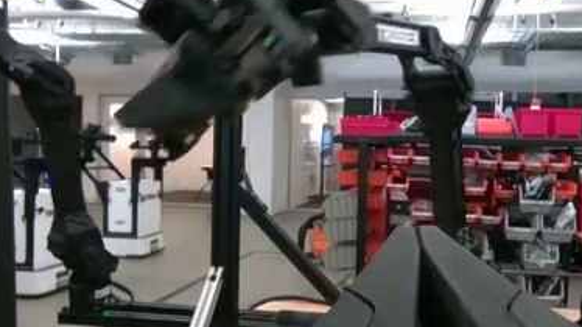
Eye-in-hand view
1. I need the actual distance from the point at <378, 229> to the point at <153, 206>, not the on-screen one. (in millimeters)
2113mm
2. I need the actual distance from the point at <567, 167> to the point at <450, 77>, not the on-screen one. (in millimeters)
1608mm
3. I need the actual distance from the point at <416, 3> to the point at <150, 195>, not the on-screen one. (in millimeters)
2572mm
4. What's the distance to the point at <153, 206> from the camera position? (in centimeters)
397cm
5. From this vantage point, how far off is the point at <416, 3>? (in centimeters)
399cm
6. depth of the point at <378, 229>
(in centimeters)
243cm
